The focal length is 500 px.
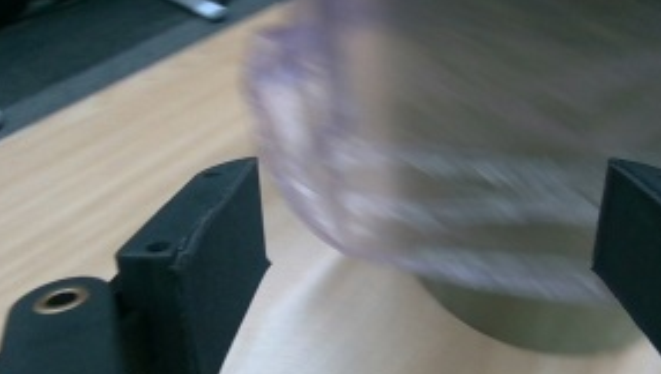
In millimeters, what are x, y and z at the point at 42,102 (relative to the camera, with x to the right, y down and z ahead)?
(-813, -241, 1530)

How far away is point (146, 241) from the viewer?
7.6cm

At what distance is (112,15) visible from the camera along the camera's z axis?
1872 mm

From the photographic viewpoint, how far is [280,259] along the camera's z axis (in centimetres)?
27.7

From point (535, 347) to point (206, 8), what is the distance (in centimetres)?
181.7

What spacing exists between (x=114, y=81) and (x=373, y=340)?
1.55 m

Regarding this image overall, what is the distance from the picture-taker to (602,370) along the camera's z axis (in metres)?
0.22

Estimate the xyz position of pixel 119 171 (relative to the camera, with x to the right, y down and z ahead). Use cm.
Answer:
(-13.4, -1.0, 33.9)

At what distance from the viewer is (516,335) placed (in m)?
0.23

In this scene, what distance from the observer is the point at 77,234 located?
30.5 centimetres

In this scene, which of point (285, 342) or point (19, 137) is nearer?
point (285, 342)

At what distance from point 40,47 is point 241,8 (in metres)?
0.66

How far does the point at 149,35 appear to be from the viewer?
175.7 centimetres

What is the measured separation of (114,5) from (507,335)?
2.03 m

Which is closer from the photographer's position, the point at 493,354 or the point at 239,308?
the point at 239,308

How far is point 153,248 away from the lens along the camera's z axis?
75 millimetres

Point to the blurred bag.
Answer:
(546, 81)

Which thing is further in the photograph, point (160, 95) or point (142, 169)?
point (160, 95)
